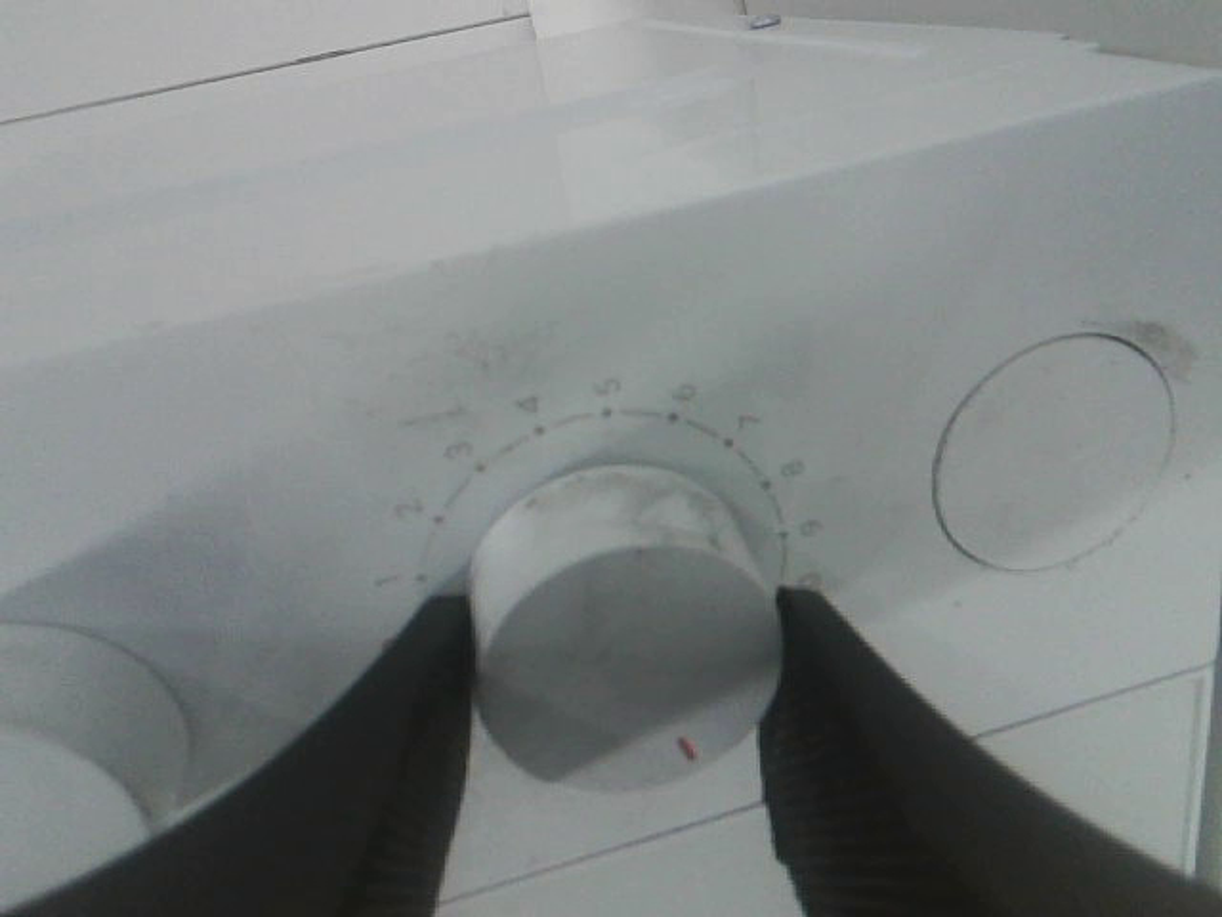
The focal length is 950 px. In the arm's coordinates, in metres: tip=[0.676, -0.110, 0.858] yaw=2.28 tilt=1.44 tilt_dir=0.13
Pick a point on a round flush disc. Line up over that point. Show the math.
Round flush disc: at (1054, 449)
Spot straight below the gripper: (613, 670)
Offset right in the image ≈ -0.015 m (as if seen from straight overhead; perspective puts the point's pixel right of the landing spot)
Offset up in the image ≈ -0.002 m
Image right, in the arm's axes = (cos(yaw), sin(yaw)) = (cos(2.28), sin(2.28)) = (-0.651, 0.759)
Image up, in the arm's axes = (-sin(yaw), cos(yaw)) = (-0.759, -0.651)
Move = offset right × image right + offset up × image up = -0.015 × (-0.651, 0.759) + (-0.002) × (-0.759, -0.651) = (0.011, -0.010) m
Target = tip + move = (0.676, -0.110) + (0.011, -0.010) = (0.687, -0.120) m
Distance to move = √(0.011² + (-0.010)²) = 0.015 m
Lined up to begin with (within 0.02 m)? 0.015 < 0.02, so yes
